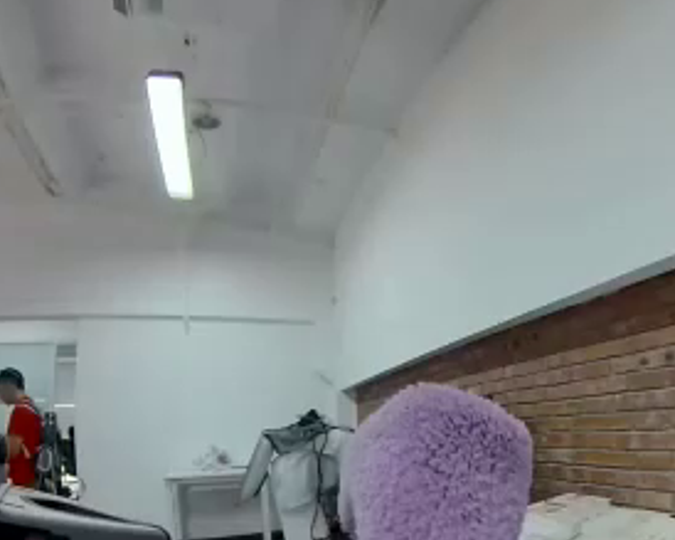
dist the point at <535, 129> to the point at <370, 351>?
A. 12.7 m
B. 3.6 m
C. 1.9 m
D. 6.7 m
C
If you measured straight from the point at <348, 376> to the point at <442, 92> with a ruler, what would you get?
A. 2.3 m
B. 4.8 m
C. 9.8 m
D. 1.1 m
A
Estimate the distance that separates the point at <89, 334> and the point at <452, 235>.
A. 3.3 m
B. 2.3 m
A
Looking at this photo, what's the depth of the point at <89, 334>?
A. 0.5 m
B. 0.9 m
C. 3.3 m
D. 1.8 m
C
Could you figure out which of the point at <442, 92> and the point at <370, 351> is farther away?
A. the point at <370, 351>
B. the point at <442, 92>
A
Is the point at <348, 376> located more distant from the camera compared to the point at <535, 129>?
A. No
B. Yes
B
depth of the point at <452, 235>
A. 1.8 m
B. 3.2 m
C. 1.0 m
A
